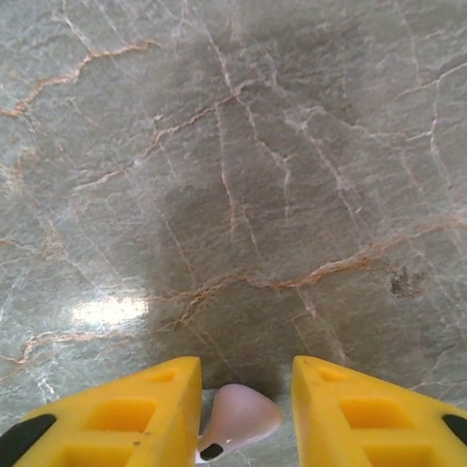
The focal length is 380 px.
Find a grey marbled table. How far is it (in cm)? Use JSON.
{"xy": [242, 146], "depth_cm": 7.4}
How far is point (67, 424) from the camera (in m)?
0.061
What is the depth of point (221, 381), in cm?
9.5
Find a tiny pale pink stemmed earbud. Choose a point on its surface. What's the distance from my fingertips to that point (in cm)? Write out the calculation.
Where the fingertips would meet: at (247, 373), depth ≈ 9.3 cm
Tiny pale pink stemmed earbud: at (240, 417), depth ≈ 8.8 cm
Forward = object depth - fingertip depth = 8.8 - 9.3 = -0.5 cm
Right of the fingertips ≈ -0.2 cm
Down from the fingertips ≈ 0.8 cm
Straight-line distance = √(forward² + right² + down²) = √((-0.5)² + (-0.2)² + 0.8²) = 1.0 cm
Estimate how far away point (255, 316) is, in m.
0.087
